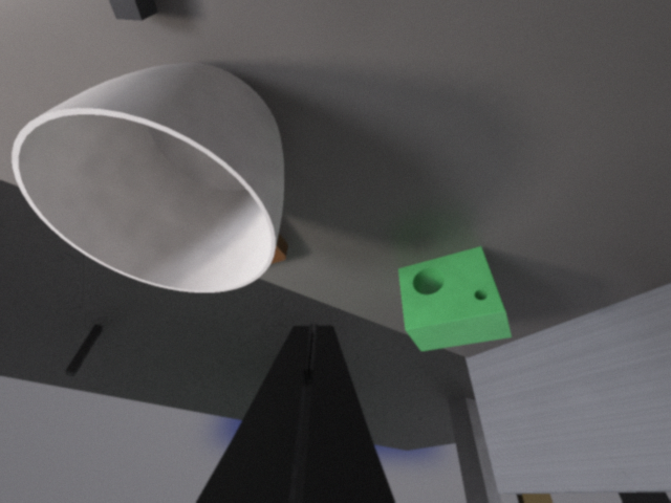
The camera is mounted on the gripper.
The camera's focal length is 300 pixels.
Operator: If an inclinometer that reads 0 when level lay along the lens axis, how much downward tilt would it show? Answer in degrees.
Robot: 41°.
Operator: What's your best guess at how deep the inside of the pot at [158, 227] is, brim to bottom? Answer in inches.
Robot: 4 inches.
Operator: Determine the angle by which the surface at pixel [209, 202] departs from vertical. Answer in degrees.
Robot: 13°.
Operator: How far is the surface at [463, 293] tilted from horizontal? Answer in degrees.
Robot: 90°.
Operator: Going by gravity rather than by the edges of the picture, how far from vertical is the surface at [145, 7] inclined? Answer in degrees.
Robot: 0°.
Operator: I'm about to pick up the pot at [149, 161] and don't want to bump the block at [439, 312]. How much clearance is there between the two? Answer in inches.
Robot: 7 inches.
